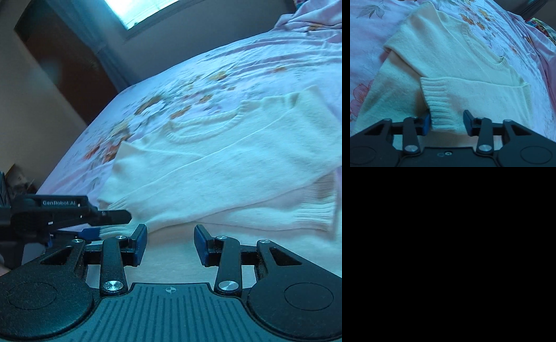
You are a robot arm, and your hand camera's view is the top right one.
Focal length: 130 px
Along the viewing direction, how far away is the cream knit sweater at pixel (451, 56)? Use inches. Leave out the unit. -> 9
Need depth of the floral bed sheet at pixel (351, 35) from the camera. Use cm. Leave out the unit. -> 14
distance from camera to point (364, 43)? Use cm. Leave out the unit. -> 15
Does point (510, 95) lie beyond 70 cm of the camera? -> No
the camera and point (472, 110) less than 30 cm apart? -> Yes
